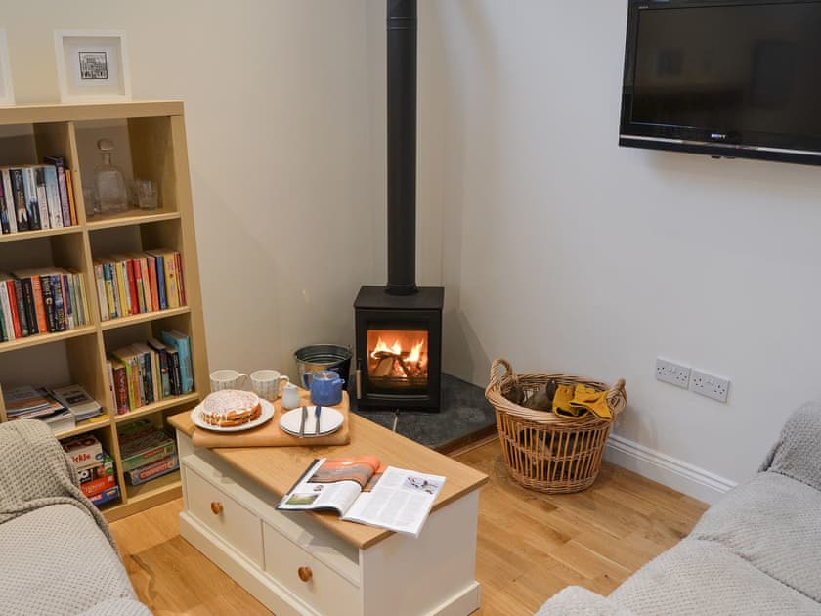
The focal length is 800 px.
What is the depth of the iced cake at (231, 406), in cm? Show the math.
Endpoints: (202, 411), (261, 406)
Physical size ≈ 19.1 cm
Size in the image = √((261 − 202)² + (411 − 406)²) = 59 px
Depth = focal length × physical size / size in the image = 800 × 19.1 / 59 = 259.0 cm
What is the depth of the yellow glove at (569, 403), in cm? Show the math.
Endpoints: (552, 410), (588, 410)
Physical size ≈ 13.5 cm
Size in the image = 588 − 552 = 36 px
Depth = focal length × physical size / size in the image = 800 × 13.5 / 36 = 300.0 cm
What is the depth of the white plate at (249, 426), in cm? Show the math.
Endpoints: (190, 419), (275, 412)
Physical size ≈ 27.7 cm
Size in the image = √((275 − 190)² + (419 − 412)²) = 85 px
Depth = focal length × physical size / size in the image = 800 × 27.7 / 85 = 260.7 cm
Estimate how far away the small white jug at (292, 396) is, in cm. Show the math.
Endpoints: (290, 382), (290, 410)
Physical size ≈ 9.2 cm
Size in the image = 410 − 382 = 28 px
Depth = focal length × physical size / size in the image = 800 × 9.2 / 28 = 262.9 cm
